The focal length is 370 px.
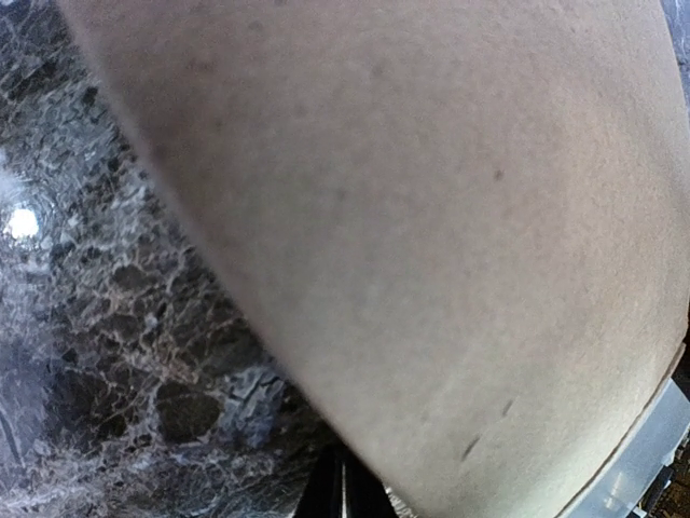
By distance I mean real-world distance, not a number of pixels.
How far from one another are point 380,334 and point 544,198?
0.065 m

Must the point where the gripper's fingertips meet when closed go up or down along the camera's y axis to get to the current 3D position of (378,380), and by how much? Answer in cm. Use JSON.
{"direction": "up", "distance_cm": 2.4}

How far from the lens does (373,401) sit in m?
0.089

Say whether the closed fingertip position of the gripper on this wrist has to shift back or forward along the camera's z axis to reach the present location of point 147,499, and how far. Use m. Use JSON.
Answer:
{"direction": "back", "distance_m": 0.017}

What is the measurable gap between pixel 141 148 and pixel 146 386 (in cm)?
5.0

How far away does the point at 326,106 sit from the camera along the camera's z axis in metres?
0.072

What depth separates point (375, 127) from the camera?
0.251 ft

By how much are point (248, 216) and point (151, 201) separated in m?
0.020

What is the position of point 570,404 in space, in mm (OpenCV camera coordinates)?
(91, 56, 116)

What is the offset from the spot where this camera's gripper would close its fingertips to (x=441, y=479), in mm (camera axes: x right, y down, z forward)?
(33, 19, 12)

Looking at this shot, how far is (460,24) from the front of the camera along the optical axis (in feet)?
0.257

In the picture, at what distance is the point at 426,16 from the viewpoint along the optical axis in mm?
75

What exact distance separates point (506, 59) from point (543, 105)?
0.063 ft

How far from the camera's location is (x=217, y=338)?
7.5 cm

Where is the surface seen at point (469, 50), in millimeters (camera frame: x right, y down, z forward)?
(35, -54, 81)

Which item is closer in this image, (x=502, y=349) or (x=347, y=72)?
(x=347, y=72)

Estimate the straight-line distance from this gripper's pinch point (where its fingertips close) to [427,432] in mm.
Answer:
25

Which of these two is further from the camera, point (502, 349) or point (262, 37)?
point (502, 349)

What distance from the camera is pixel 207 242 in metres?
0.071

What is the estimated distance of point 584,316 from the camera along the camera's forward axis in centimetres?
11.2

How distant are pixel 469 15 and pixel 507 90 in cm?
2.3

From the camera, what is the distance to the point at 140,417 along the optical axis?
72mm

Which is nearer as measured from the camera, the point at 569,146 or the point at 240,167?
the point at 240,167

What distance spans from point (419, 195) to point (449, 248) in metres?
0.016

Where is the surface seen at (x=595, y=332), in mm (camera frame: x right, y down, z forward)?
(99, 27, 115)
